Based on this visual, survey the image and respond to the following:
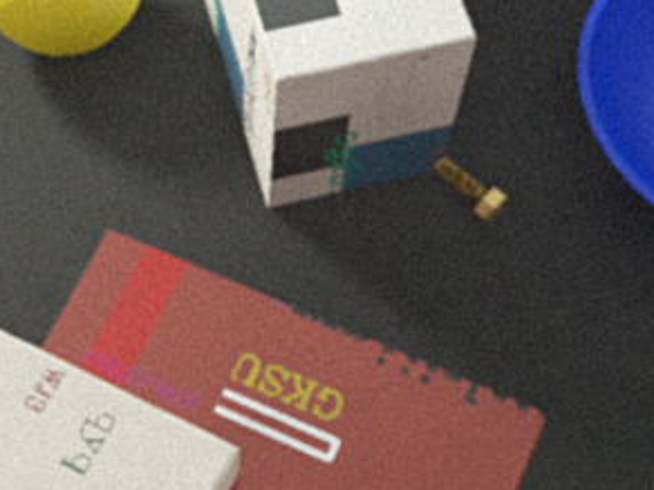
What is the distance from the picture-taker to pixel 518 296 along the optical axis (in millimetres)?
455

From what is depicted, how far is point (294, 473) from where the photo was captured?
0.34m

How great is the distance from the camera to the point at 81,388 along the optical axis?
0.23 metres

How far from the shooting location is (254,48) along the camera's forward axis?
0.42 meters

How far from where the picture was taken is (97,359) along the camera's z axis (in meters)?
0.35

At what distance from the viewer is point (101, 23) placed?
456 mm

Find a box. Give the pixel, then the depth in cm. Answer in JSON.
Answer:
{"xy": [325, 455], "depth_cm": 34.6}
